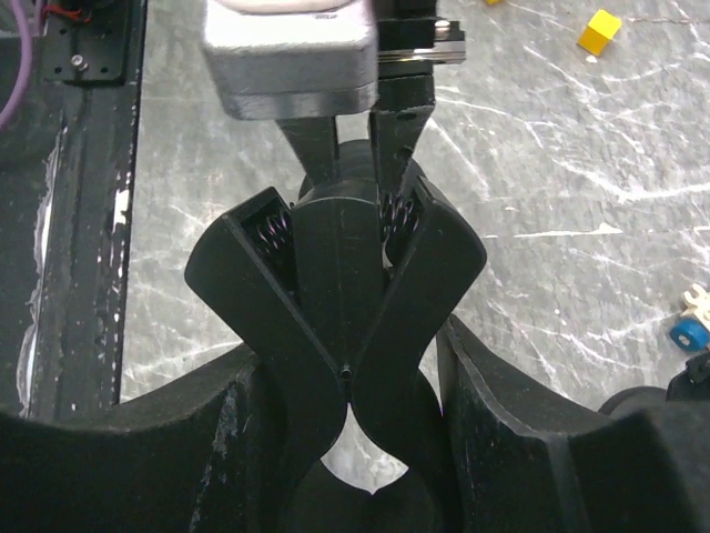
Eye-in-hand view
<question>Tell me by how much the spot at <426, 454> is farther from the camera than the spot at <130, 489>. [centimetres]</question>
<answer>5.5 centimeters</answer>
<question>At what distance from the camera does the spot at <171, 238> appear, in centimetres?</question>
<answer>42.0 centimeters</answer>
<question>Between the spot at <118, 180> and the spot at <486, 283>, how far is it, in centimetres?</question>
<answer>33.2 centimeters</answer>
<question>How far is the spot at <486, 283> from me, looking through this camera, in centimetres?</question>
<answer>40.9 centimeters</answer>
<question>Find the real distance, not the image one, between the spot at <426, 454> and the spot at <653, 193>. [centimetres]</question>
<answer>42.5 centimeters</answer>
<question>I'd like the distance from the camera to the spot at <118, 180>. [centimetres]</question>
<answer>43.1 centimeters</answer>
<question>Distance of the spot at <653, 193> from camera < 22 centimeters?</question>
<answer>no</answer>
